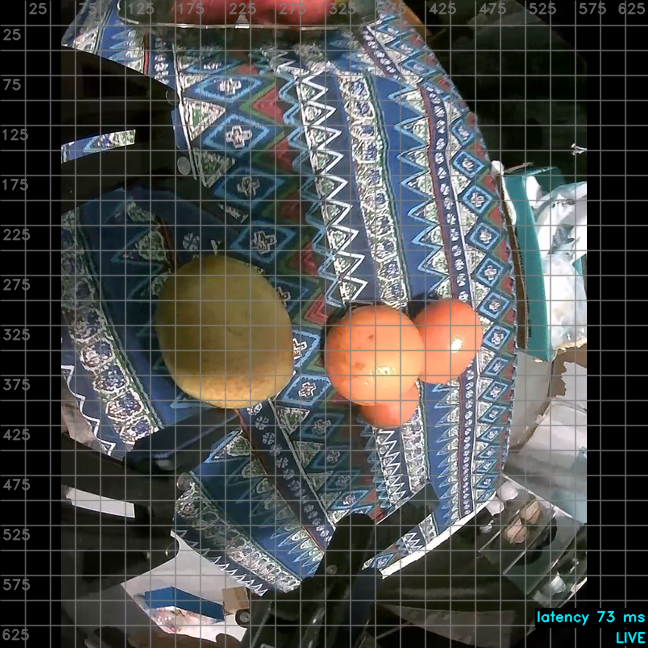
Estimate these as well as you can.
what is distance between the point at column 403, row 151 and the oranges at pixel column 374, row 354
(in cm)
15.2

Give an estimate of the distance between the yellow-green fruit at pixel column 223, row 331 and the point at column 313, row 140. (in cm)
13.0

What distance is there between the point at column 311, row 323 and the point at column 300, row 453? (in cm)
10.5

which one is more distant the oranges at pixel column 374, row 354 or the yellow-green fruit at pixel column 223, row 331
oranges

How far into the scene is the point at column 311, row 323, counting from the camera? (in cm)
17.7

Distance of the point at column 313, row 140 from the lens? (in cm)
13.6

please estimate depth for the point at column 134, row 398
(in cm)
12.2

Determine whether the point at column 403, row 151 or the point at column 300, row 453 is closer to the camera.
point at column 403, row 151

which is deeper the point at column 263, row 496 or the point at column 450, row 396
point at column 450, row 396

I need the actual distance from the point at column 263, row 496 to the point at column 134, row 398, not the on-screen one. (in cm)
12.7

